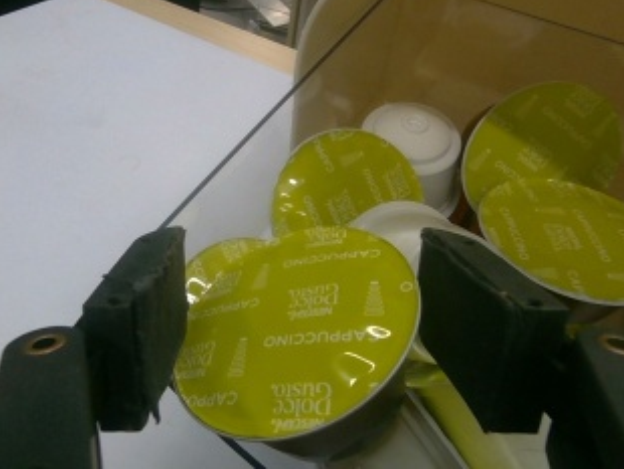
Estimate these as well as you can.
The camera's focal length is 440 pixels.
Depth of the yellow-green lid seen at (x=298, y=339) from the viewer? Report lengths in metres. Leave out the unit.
0.070
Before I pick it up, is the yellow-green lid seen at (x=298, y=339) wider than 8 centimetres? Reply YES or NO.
NO
